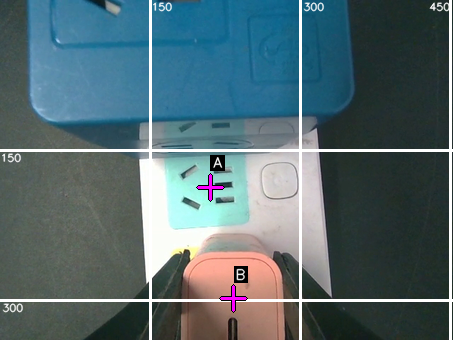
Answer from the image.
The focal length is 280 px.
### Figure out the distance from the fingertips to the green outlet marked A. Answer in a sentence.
The gap from the gripper tips to the green outlet marked A is around 35 millimeters.

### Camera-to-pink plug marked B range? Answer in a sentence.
Seen from the camera, the pink plug marked B lies at a depth of 73 millimeters.

